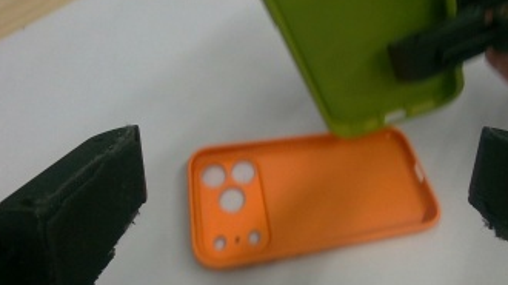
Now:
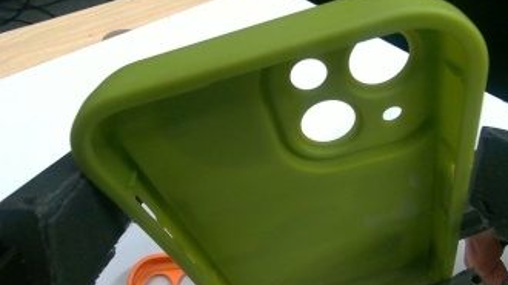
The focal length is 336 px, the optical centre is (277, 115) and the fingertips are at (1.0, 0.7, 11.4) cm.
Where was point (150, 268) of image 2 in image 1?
[205, 159]
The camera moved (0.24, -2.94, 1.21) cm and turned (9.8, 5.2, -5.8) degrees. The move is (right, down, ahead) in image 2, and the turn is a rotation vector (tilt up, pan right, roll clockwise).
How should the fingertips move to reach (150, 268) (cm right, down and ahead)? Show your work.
In image 1: (205, 159)
Lens distortion: small
Corrected for the turn = (205, 159) rotated by (-9.8, -5.2, 5.8) degrees = (162, 212)
Disparity in y = 212 - 268 = -56 px
Pixels from centre = 212 - 115 = 97 px
Depth = (focal length × move down - pixels from centre × move ahead) / disparity = (336 × (-2.94) - 97 × 1.21) / (-56) = (-987.84 - 117.37) / (-56) = -1105.21 / (-56) = 19.7 cm
Right of the camera = (x - centre x) × depth / focal length = (150 - 277) × 19.7 / 336 = -7.4 cm
Down from the camera = (y - centre y) × depth / focal length = (268 - 115) × 19.7 / 336 = 9.0 cm
From the fingertips = (right, down, depth) - fingertips = (-7.4, 9.0, 19.7) - (1.0, 0.7, 11.4) = (-8.4, 8.3, 8.3) cm
Between the fingers? no
